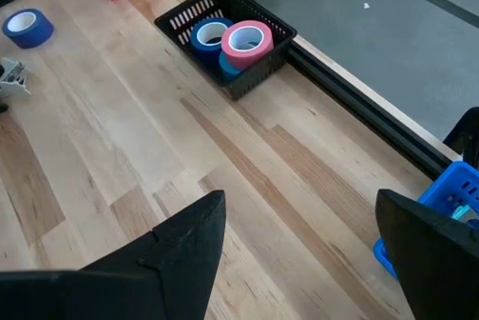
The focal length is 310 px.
[request] Would cropping away the left half of the photo leave the part of the blue bin at (462, 187) in it?
[reply] Yes.
[request] If only the left half of the picture were blacked out, would the blue bin at (462, 187) be mostly blacked out too?
[reply] No.
